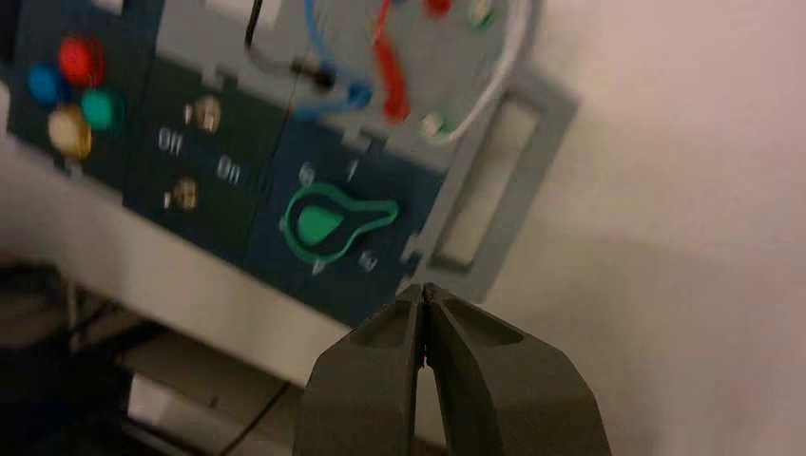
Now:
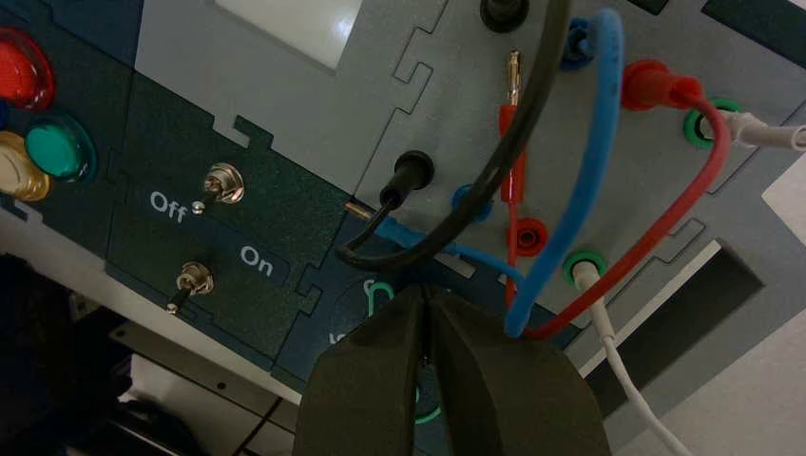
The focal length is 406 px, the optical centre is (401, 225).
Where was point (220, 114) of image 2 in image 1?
[206, 68]
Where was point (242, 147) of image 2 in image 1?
[219, 88]
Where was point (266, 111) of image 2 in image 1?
[233, 61]
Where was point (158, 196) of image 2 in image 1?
[164, 130]
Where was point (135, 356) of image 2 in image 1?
[134, 377]
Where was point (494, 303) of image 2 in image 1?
[384, 165]
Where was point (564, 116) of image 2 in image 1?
[399, 29]
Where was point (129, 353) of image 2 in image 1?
[130, 379]
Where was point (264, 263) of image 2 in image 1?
[235, 167]
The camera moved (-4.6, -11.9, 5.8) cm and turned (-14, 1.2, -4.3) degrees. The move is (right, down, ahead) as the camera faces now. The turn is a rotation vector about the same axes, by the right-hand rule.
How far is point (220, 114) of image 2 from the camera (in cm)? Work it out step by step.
In image 1: (206, 68)
Lens distortion: small
Without the rotation = (206, 68) rotated by (14, -1.2, 4.3) degrees = (184, -81)
Shift in y = -81 - 114 = -195 px
Pixels from centre = -81 - 225 = -306 px
Depth = (focal length · move down - pixels from centre · move ahead) / shift = (406 · (-11.9) - (-306) · 5.8) / (-195) = (-4831.4 - (-1774.8)) / (-195) = -3056.6 / (-195) = 15.7 cm
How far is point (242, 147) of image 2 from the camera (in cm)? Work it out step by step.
In image 1: (219, 88)
Lens distortion: small
Without the rotation = (219, 88) rotated by (14, -1.2, 4.3) degrees = (200, -54)
Shift in y = -54 - 147 = -201 px
Pixels from centre = -54 - 225 = -279 px
Depth = (focal length · move down - pixels from centre · move ahead) / shift = (406 · (-11.9) - (-279) · 5.8) / (-201) = (-4831.4 - (-1618.2)) / (-201) = -3213.2 / (-201) = 16.0 cm
